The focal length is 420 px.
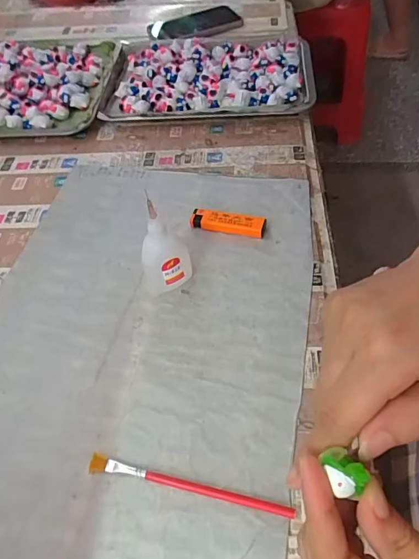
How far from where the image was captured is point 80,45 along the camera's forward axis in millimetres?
688

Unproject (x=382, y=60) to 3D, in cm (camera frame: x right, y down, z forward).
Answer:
(76.5, -96.9, 182.8)

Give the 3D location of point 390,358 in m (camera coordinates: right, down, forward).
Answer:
(0.073, 0.032, 0.170)

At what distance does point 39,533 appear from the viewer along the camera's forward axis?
30.0cm

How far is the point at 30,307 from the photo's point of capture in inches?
16.54

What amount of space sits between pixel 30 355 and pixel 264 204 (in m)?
0.283

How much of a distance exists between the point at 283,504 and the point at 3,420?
0.229m

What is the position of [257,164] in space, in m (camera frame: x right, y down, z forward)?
(0.059, -0.141, 0.515)

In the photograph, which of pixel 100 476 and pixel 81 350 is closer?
pixel 100 476

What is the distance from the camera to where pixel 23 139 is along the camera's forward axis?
1.880 feet

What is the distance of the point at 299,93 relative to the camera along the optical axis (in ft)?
1.864

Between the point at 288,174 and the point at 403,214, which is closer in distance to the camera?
the point at 288,174

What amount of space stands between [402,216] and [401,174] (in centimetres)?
19.7

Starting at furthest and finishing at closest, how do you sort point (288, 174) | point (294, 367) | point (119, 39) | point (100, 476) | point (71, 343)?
point (119, 39) > point (288, 174) > point (71, 343) > point (294, 367) > point (100, 476)

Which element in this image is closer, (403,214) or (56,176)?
(56,176)

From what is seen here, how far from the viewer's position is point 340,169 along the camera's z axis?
1509 millimetres

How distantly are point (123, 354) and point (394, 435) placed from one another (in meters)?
0.254

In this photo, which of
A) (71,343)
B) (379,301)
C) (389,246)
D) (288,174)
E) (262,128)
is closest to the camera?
(379,301)

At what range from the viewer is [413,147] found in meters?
1.565

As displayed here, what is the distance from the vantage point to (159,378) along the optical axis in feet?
1.183

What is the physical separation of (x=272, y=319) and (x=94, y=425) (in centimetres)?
17.2

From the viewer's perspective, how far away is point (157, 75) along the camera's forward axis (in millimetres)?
614

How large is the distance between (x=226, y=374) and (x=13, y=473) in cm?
17.7
